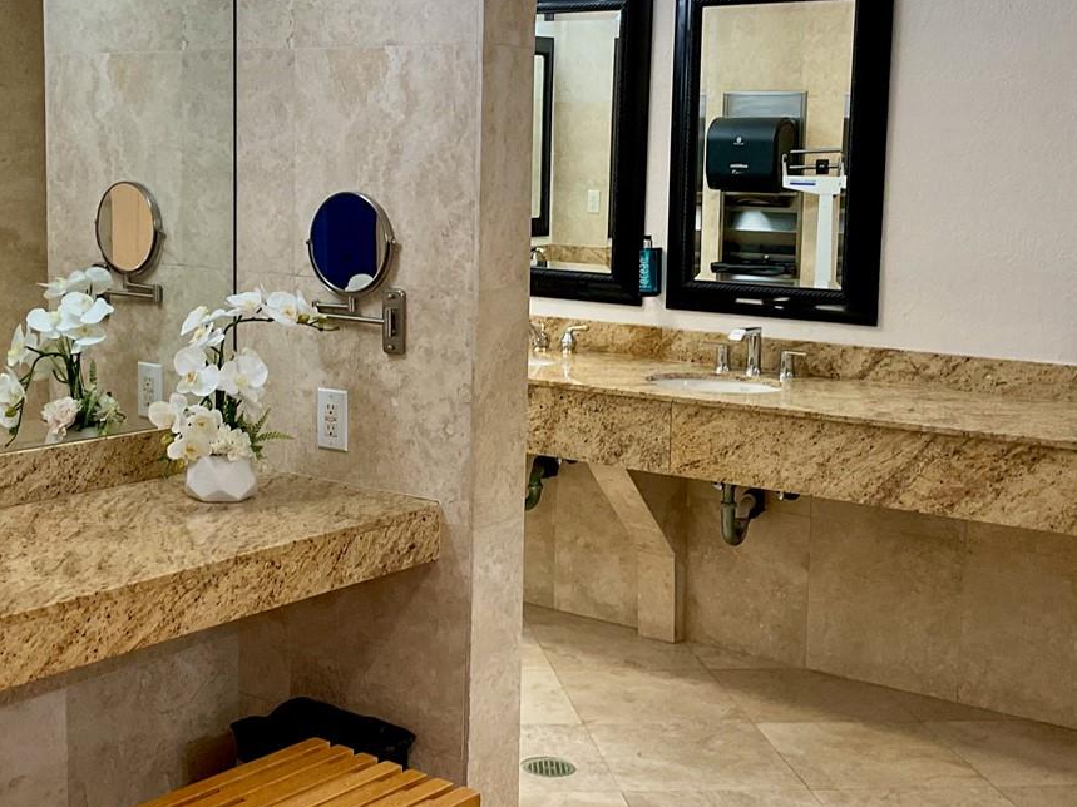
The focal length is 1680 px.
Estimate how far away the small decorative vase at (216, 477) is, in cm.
324.1
